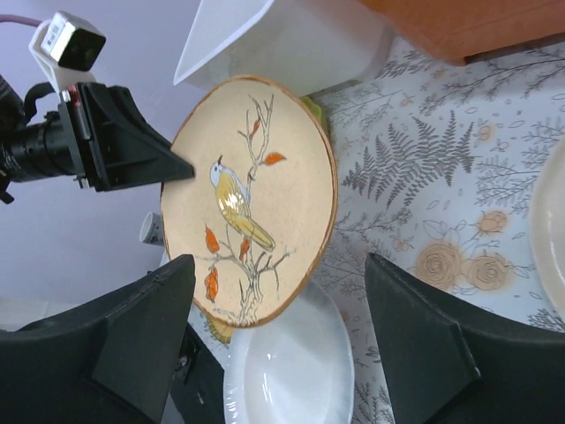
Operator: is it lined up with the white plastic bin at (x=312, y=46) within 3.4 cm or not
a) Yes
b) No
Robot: b
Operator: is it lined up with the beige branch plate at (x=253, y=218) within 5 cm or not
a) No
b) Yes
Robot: a
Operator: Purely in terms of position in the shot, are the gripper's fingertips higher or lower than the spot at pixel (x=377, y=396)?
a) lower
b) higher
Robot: b
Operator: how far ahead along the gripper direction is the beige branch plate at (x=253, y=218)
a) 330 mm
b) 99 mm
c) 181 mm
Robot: b
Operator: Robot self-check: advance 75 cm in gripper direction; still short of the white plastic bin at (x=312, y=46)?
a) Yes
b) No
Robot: b
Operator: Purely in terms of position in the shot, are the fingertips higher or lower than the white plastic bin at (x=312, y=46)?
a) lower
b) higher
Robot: a
